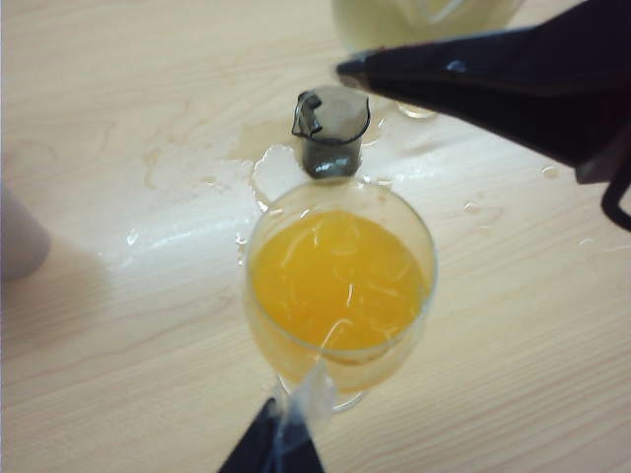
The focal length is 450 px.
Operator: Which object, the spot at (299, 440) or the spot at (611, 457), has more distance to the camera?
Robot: the spot at (611, 457)
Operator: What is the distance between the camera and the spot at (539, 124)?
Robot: 12.9 centimetres
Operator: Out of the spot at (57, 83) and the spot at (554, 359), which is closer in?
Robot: the spot at (554, 359)
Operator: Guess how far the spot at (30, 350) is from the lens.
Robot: 33.0 centimetres
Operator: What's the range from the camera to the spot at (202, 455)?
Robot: 30.2 centimetres
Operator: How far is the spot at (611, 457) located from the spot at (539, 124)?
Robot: 28.8 centimetres
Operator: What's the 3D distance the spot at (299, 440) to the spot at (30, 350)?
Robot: 32.8 centimetres
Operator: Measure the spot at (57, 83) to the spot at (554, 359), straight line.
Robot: 50.3 centimetres
